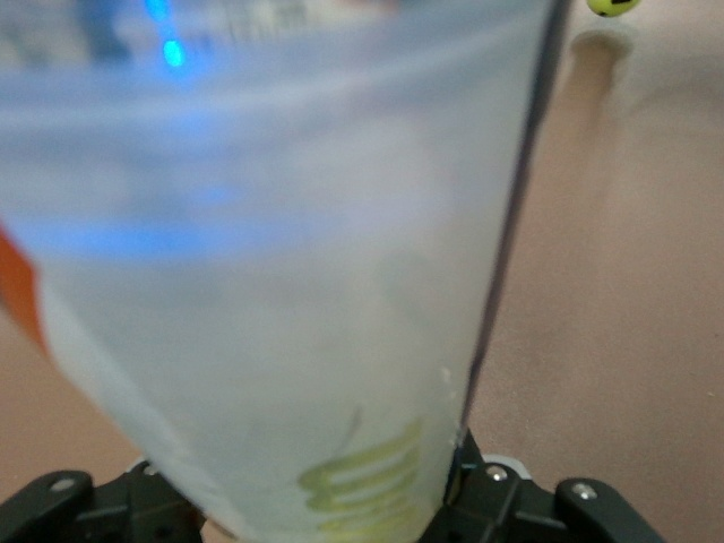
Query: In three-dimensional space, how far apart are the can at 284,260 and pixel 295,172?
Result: Roughly 0.031 metres in a straight line.
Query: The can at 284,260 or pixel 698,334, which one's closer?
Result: The can at 284,260 is the nearer one.
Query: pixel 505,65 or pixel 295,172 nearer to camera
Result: Pixel 295,172, it seems.
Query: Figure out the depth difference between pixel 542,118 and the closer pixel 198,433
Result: Estimated 0.327 metres.
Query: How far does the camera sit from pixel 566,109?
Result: 0.418 metres, roughly.
